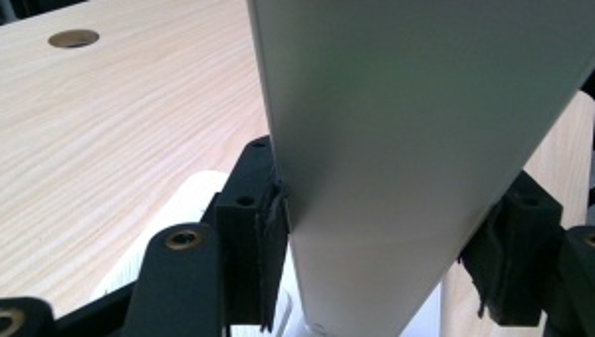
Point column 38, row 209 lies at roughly 0.288 meters from the camera.
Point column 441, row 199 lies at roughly 0.077 meters from the camera.
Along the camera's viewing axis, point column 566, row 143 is 0.370 meters out.
